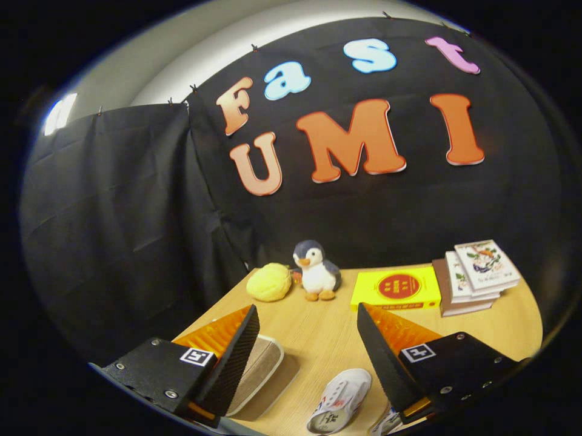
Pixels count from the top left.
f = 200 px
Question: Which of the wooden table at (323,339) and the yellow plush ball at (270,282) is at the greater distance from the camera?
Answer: The yellow plush ball.

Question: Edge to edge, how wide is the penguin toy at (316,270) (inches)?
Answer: About 4.5 inches.

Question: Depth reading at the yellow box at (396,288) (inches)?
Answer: About 20.3 inches.

